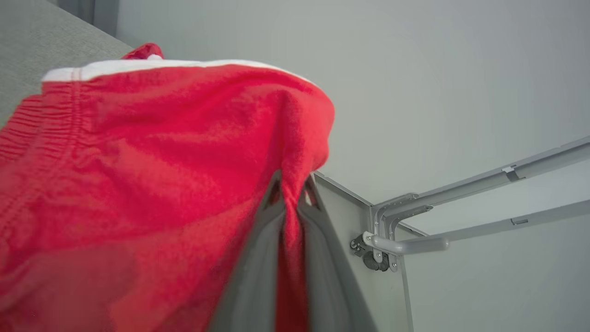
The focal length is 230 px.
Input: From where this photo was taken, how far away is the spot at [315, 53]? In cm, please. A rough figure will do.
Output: Maybe 46 centimeters.
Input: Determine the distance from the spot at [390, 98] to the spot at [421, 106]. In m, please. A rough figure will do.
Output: ~0.08 meters
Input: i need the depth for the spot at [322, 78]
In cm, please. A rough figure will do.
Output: Its depth is about 50 centimeters.
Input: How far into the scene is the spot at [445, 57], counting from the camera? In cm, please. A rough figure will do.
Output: Depth: 43 centimeters.
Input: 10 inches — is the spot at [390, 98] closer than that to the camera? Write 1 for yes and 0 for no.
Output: 0
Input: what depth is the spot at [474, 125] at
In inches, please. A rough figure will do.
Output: The spot at [474, 125] sits about 21 inches away.
